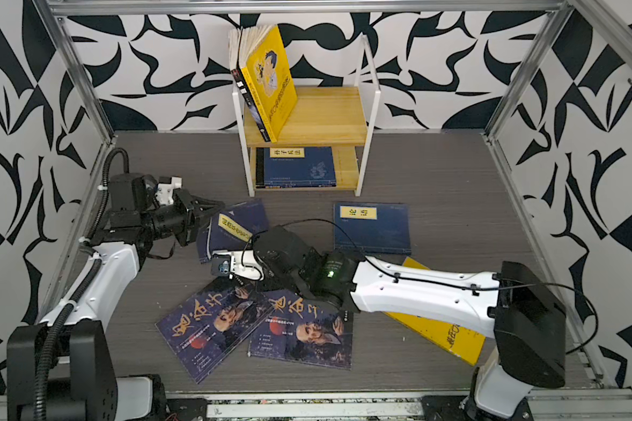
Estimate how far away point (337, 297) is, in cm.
57.6
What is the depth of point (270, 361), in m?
0.821
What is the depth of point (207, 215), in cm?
78.1
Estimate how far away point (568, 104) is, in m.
0.974
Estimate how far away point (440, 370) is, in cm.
82.5
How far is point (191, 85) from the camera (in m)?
1.162
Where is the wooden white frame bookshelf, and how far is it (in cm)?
(324, 141), 94.2 cm
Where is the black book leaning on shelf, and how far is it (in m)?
(238, 73), 0.784 m
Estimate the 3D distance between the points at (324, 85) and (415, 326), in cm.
68.0
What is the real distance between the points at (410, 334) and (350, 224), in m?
0.291
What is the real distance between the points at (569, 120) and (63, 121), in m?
1.261
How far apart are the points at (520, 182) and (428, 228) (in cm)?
37.6
